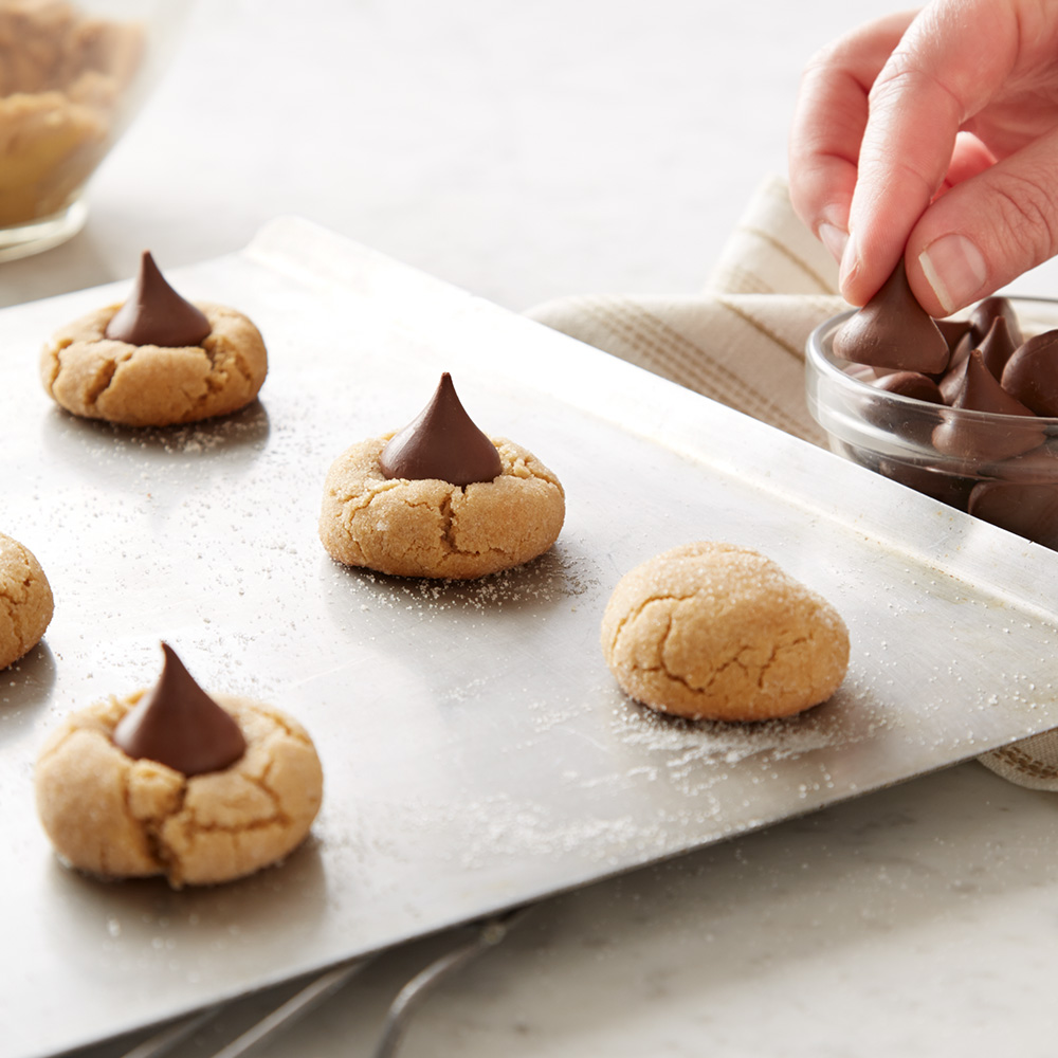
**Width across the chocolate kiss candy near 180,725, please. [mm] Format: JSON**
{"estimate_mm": 19}

